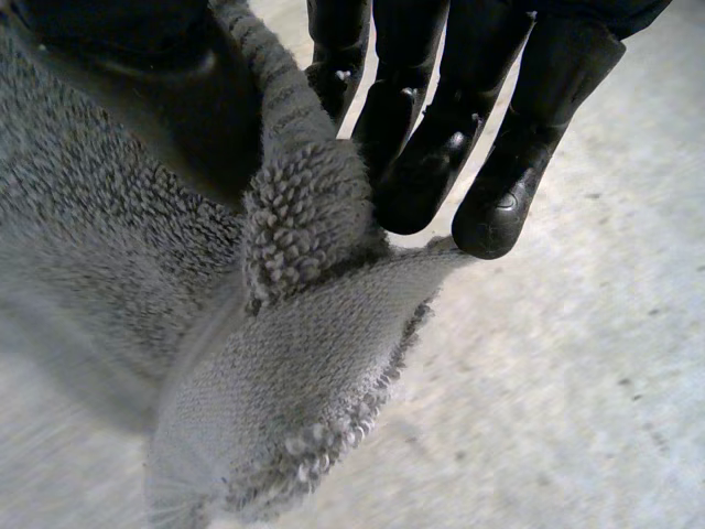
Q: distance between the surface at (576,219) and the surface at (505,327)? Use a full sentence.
The surface at (576,219) and the surface at (505,327) sit about 0.233 metres from each other.
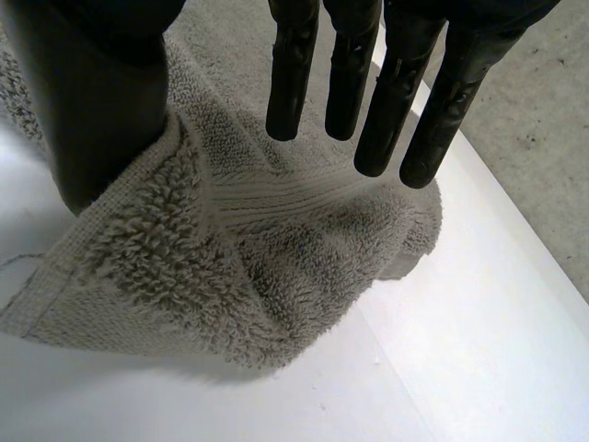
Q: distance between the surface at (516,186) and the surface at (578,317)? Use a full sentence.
The surface at (516,186) and the surface at (578,317) sit about 0.222 metres from each other.
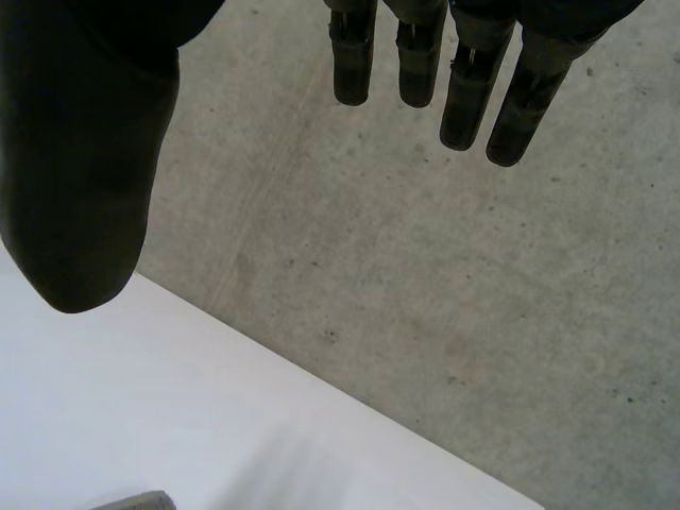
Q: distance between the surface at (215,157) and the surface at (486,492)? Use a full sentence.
The surface at (215,157) and the surface at (486,492) sit about 0.667 metres from each other.
